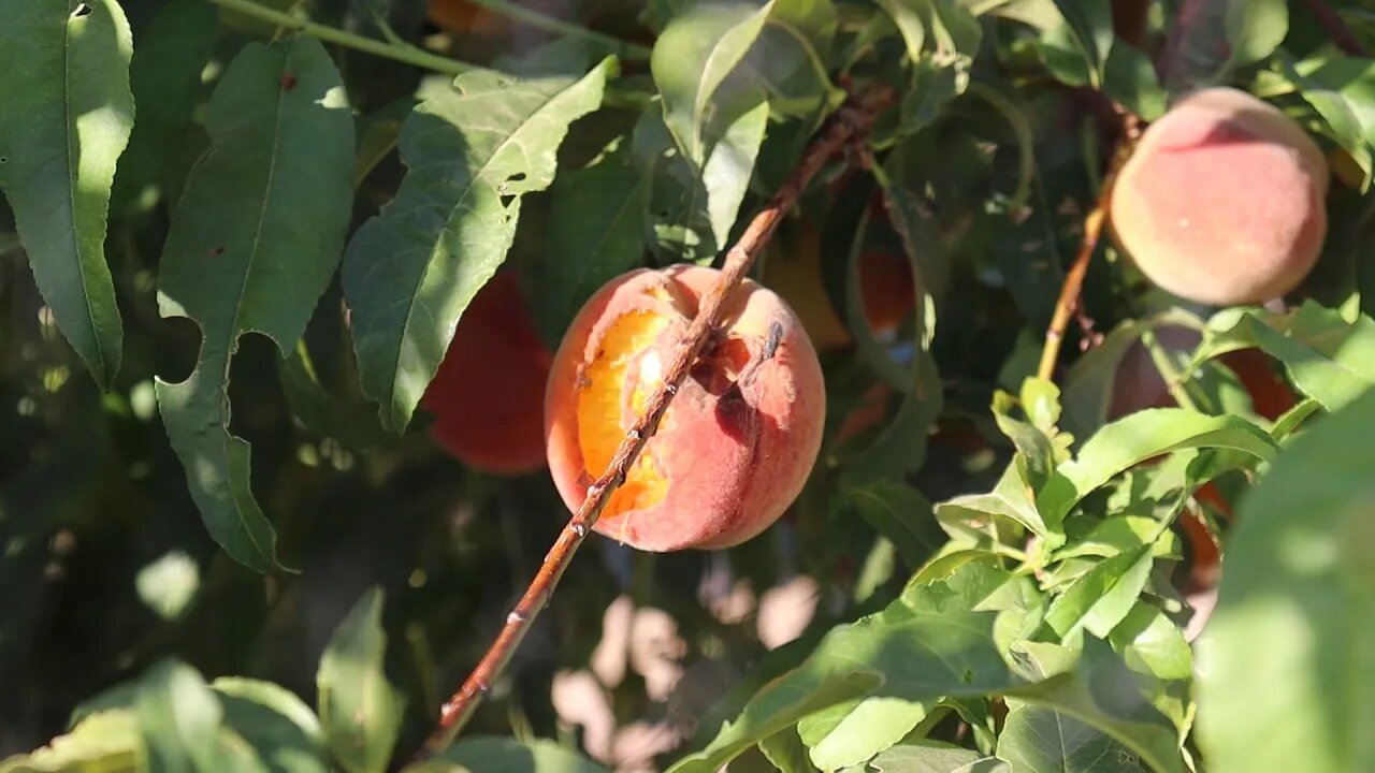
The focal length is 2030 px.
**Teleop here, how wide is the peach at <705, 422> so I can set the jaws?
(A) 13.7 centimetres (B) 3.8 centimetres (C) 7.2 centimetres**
(C) 7.2 centimetres

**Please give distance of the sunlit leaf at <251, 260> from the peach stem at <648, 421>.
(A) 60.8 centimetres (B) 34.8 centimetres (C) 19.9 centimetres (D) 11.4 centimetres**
(D) 11.4 centimetres

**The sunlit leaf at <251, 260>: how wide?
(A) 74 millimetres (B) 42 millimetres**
(B) 42 millimetres

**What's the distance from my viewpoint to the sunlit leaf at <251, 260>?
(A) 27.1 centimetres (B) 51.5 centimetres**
(B) 51.5 centimetres

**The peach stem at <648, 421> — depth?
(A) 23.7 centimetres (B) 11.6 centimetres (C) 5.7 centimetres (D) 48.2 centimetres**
(D) 48.2 centimetres

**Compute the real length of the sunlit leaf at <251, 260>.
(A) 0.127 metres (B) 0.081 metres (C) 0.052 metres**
(A) 0.127 metres

